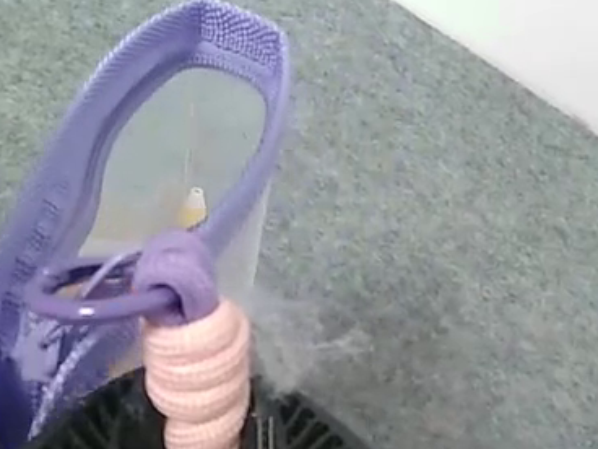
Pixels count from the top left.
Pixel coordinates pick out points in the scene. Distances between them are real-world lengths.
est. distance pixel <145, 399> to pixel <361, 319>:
28.1 centimeters
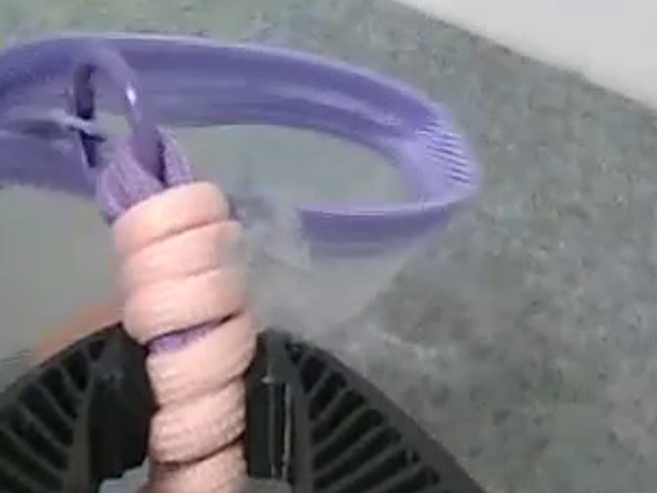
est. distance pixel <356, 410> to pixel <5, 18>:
42.8 centimeters
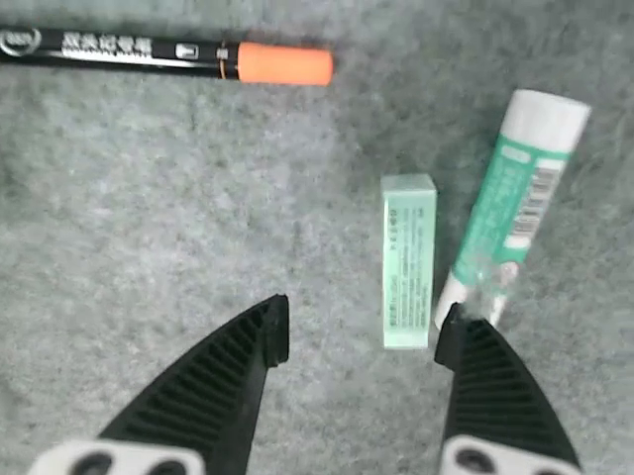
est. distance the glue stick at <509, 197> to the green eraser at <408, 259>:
3.6 centimeters
